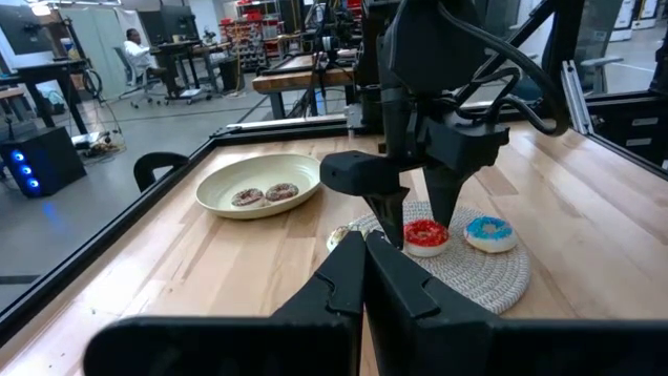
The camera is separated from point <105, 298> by 36.4 cm.
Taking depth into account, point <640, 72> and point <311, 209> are 372.8 cm apart.
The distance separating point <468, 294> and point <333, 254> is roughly 27.0 cm.
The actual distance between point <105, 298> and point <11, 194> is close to 375.3 cm.
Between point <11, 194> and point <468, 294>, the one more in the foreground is point <468, 294>.
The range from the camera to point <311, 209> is 48.6 cm.
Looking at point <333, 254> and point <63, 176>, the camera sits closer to point <333, 254>.
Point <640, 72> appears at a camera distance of 288.3 cm.
